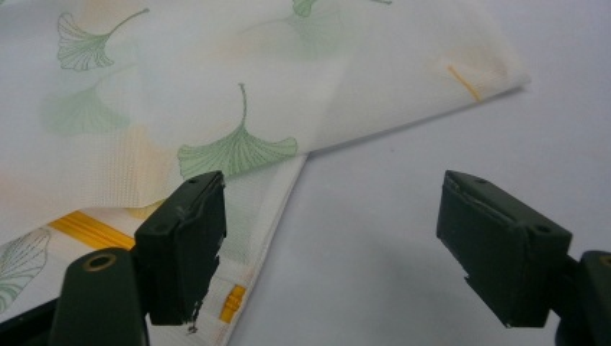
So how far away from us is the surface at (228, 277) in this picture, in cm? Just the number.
12.1
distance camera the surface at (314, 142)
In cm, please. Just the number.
15.2
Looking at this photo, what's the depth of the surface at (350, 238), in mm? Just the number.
128
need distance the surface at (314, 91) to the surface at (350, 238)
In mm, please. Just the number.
82
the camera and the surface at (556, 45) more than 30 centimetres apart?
no
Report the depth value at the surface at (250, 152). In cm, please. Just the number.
15.0
